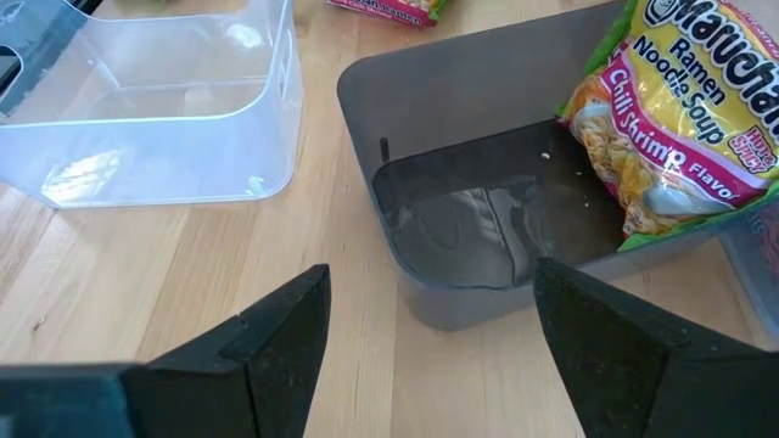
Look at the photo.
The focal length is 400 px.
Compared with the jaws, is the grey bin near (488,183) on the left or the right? right
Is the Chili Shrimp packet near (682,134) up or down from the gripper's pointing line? up
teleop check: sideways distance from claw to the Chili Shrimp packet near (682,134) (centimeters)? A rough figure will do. right 13 centimeters
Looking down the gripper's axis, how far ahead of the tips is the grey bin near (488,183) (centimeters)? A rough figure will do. approximately 16 centimeters
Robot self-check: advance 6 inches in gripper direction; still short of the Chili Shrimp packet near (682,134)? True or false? false
